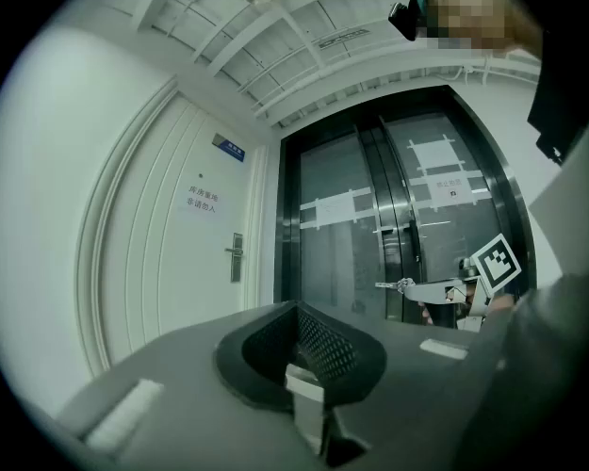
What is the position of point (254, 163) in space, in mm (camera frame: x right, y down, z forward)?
(-351, -637, 1148)

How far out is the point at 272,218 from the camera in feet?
4.061

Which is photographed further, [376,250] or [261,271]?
[261,271]

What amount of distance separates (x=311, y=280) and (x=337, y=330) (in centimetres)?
108.0

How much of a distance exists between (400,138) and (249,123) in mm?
1326

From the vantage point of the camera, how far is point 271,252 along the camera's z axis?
3.844 feet

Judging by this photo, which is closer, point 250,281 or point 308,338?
point 308,338

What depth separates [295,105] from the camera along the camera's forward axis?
1169 millimetres

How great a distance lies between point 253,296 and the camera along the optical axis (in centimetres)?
94.1

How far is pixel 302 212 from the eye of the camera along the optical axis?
1.268 m

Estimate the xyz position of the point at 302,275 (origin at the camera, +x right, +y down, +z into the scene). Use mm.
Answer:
(62, 332, 1151)

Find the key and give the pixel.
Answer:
(389, 285)

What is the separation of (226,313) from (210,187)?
2.666 feet

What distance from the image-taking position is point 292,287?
3.834 ft

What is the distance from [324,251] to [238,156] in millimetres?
1026

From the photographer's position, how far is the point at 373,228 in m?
0.897

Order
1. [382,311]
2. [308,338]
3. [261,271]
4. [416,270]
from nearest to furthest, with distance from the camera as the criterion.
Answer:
[308,338] → [416,270] → [382,311] → [261,271]

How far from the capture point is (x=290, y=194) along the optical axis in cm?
135.3
